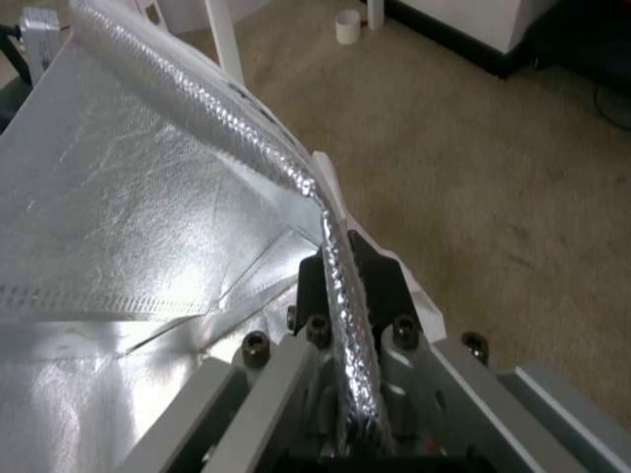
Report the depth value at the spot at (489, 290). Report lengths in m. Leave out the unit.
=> 0.59
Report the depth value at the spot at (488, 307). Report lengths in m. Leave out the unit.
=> 0.58
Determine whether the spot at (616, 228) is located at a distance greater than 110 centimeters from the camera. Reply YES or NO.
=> NO
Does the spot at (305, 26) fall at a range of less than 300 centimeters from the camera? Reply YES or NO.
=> YES
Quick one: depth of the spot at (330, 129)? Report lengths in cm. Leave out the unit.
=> 87
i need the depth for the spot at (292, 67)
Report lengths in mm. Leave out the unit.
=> 1047
